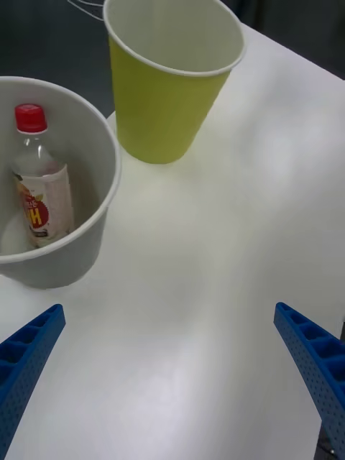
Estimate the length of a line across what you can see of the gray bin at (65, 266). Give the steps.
True size ≈ 26.9 cm
Opposite edges: (60, 87), (60, 286)
Apparent size = 286 − 87 = 199 px
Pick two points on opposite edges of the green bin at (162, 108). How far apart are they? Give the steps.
True size ≈ 17.8 cm
Opposite edges: (112, 81), (225, 81)
Apparent size = 225 − 112 = 113 px
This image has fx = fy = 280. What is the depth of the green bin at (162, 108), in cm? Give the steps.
Depth = focal length × true size ÷ apparent size = 280 × 17.8 ÷ 113 = 44.1 cm
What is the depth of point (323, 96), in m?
0.786
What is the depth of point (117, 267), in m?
0.475
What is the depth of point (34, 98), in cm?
31.5
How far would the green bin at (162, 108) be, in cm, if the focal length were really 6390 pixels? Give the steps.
Depth = focal length × true size ÷ apparent size = 6390 × 17.8 ÷ 113 = 1006.6 cm
